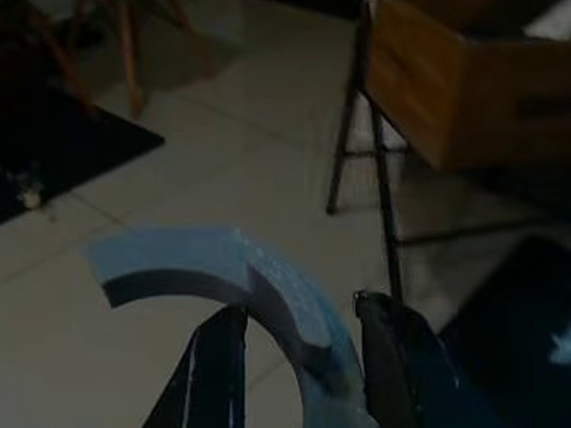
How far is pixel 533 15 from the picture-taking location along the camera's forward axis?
40.14 inches

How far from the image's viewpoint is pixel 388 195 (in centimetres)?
113.0

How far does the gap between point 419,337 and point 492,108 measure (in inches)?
32.87

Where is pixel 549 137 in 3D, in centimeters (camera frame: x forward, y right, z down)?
(91.7, 35.8, -10.3)

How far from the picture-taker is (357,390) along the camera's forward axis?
88 millimetres

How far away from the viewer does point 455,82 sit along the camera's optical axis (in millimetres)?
842

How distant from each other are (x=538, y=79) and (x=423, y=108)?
14.7 cm

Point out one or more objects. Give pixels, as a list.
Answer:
- curved grey plastic scrap (269, 308)

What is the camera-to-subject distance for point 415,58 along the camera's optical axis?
927 mm

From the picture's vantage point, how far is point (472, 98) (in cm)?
85.0

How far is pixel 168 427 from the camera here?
0.245 feet

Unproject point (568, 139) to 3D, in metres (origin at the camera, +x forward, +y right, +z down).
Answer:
(0.928, 0.389, -0.102)

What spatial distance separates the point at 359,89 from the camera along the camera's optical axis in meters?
1.247
